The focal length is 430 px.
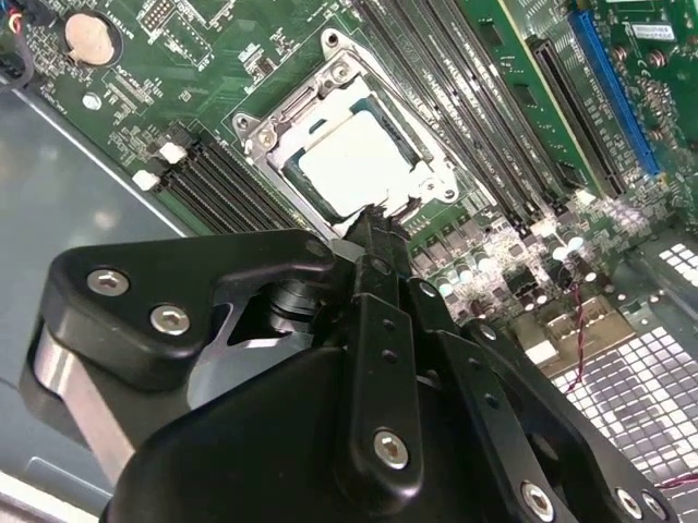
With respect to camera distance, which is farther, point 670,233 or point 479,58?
point 670,233

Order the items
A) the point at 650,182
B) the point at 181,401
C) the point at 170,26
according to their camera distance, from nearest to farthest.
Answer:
1. the point at 181,401
2. the point at 170,26
3. the point at 650,182

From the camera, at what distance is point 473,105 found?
0.655ft

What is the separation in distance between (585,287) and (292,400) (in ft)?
0.762

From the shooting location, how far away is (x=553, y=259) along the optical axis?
24.7cm

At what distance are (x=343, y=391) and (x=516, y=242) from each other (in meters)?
0.194

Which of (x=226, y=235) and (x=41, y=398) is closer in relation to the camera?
(x=41, y=398)

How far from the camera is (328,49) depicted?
0.187 metres

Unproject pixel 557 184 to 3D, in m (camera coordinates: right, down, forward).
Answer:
(0.106, -0.038, 0.216)

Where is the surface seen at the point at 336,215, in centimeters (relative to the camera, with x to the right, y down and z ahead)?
(-0.5, -2.3, 22.6)

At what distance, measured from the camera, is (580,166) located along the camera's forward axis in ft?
0.618

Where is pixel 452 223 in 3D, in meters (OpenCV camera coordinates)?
(0.057, -0.019, 0.234)

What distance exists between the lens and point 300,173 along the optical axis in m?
0.215

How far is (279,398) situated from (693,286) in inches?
8.92

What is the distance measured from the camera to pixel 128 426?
6.2 centimetres

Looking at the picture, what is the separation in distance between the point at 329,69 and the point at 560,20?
0.331 ft

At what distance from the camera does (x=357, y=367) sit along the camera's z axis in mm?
76

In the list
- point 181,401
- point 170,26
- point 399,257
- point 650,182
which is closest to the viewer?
point 181,401

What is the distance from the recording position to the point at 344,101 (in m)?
0.194

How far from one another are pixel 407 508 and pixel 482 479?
0.048 feet

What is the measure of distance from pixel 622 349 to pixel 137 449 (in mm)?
249

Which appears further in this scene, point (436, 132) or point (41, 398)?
point (436, 132)

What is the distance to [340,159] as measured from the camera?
206mm
